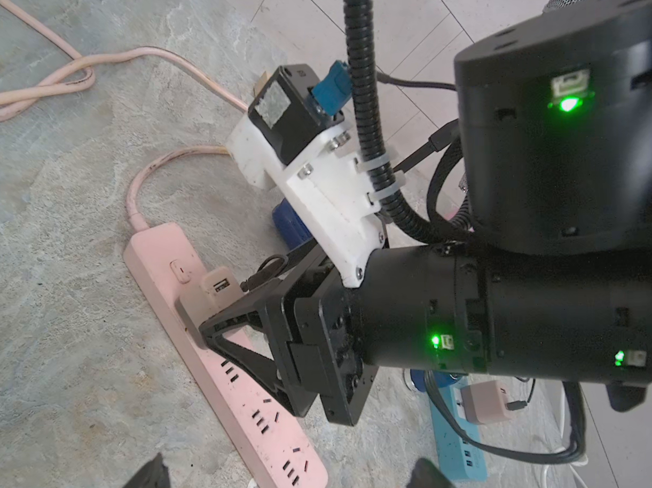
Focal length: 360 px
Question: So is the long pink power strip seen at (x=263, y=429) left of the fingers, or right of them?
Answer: Left

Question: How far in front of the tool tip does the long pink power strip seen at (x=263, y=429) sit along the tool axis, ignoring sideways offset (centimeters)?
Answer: 13 centimeters

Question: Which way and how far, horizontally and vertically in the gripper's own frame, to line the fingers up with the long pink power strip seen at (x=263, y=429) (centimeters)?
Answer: Left: 2 centimeters and down: 14 centimeters

